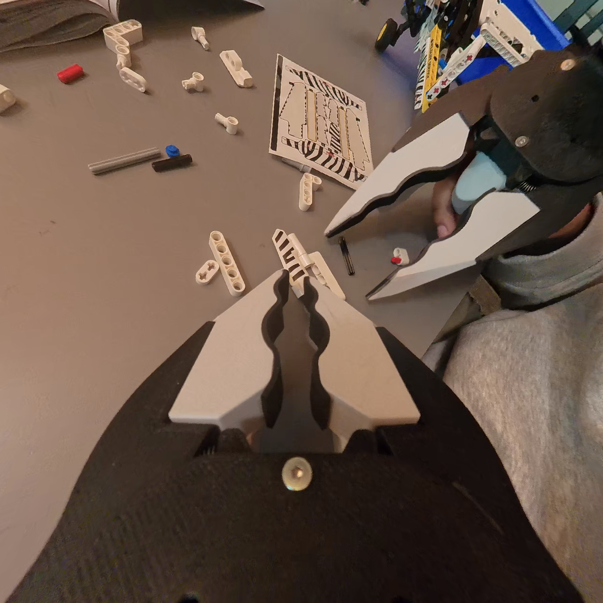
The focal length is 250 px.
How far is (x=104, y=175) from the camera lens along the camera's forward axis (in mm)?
140

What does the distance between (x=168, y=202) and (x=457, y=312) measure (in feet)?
0.847

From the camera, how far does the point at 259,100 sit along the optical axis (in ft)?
0.704

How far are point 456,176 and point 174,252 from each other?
20.5cm

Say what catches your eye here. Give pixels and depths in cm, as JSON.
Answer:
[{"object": "grey table", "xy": [81, 293], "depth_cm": 11.7}]

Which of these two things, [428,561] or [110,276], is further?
[110,276]

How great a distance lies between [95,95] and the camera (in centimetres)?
15.3

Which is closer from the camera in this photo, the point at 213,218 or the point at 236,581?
the point at 236,581

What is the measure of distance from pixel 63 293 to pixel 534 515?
0.278m

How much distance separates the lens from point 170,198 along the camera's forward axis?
15.1 cm

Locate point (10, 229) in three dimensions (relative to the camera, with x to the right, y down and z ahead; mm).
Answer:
(-131, -33, 114)

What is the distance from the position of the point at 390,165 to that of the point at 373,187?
0.63 inches

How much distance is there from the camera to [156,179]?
0.151 meters

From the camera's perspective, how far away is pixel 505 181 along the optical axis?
0.156 metres

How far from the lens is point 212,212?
0.159m

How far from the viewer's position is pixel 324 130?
0.762 ft

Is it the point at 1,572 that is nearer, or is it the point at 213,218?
the point at 1,572

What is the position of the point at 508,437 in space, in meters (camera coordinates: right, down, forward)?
(0.140, 0.093, 0.172)
